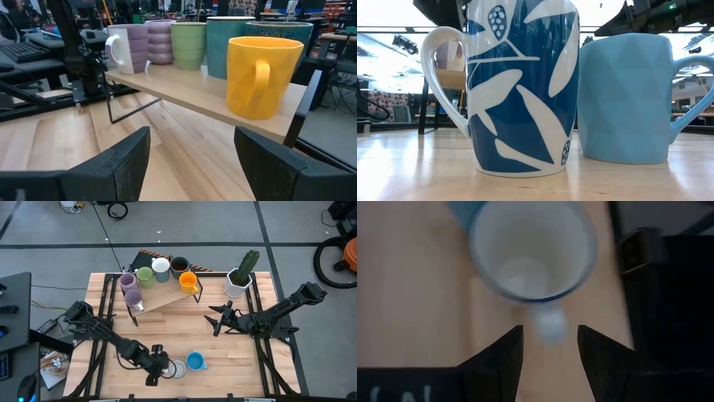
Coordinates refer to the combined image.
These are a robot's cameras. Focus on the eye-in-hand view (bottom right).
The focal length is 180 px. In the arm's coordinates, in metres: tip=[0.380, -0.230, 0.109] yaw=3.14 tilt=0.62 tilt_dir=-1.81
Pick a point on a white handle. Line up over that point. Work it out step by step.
White handle: at (548, 324)
Spot straight below the gripper: (530, 342)
Error right in the image: about 0.022 m
Error up in the image: about 0.022 m
Image right, in the arm's axes = (cos(yaw), sin(yaw)) = (cos(3.14), sin(3.14)) = (-1.000, 0.002)
Image up, in the arm's axes = (-sin(yaw), cos(yaw)) = (-0.002, -1.000)
Move = error right * image right + error up * image up = 0.022 * (-1.000, 0.002) + 0.022 * (-0.002, -1.000) = (-0.022, -0.022) m
Goal = tip + move = (0.380, -0.230) + (-0.022, -0.022) = (0.358, -0.252) m
Distance to move = sqrt((-0.022)^2 + (-0.022)^2) = 0.031 m
Lined up before the move (within 0.02 m)? 0.031 >= 0.02, so no
